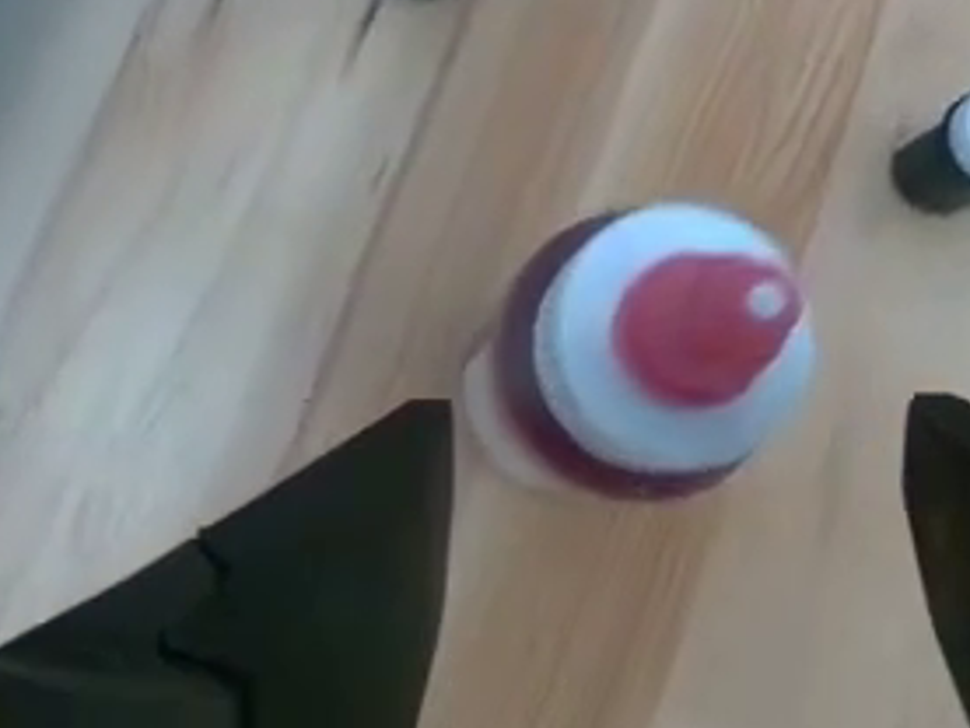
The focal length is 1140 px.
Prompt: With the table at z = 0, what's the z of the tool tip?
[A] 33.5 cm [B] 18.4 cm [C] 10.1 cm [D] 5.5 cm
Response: C

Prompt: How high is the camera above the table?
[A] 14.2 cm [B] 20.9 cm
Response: B

